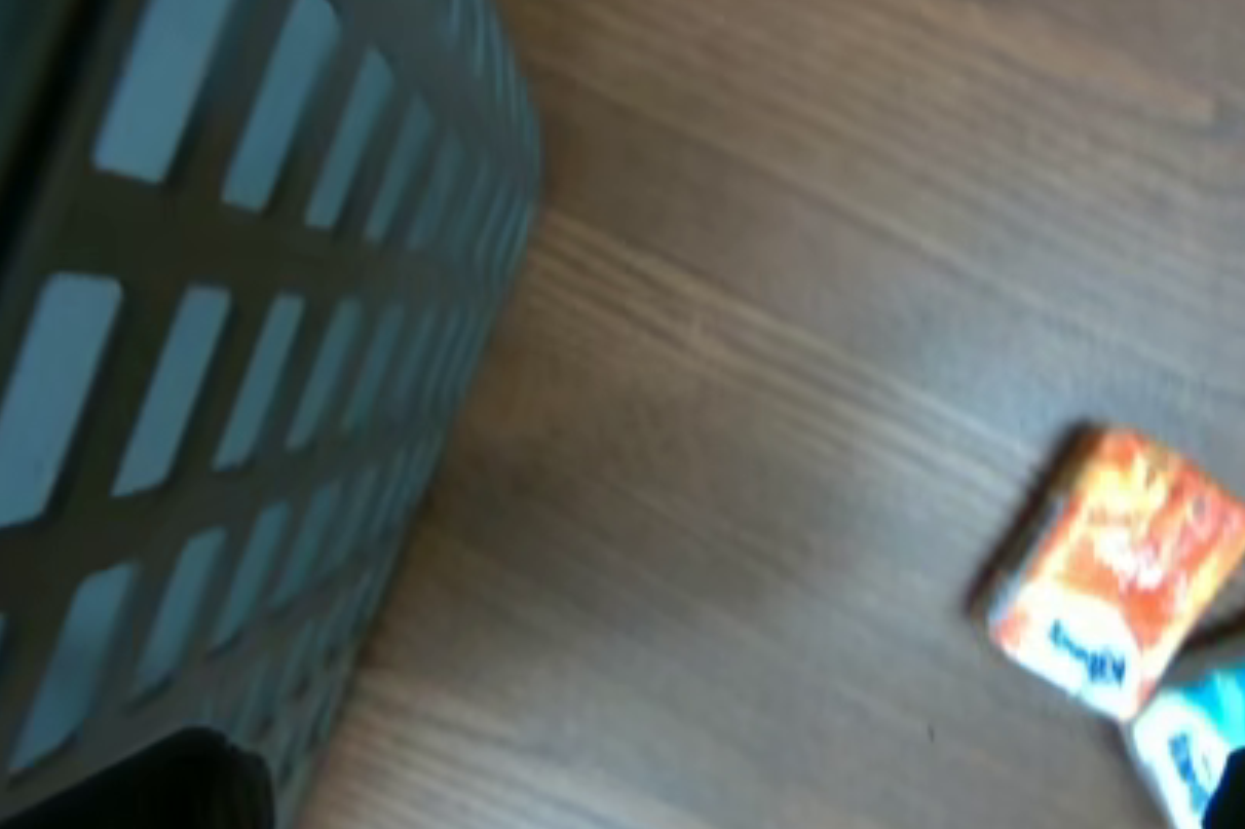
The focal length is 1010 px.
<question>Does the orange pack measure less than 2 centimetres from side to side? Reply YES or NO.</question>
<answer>NO</answer>
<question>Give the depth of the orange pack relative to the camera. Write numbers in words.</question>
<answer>thirty centimetres</answer>
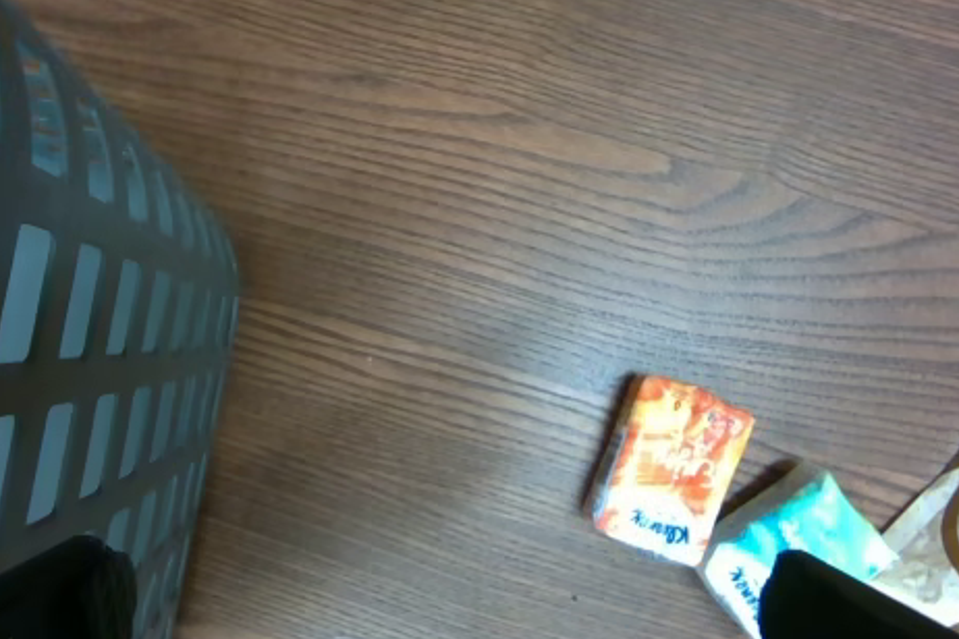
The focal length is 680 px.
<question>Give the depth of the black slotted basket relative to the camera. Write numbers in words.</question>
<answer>twelve centimetres</answer>
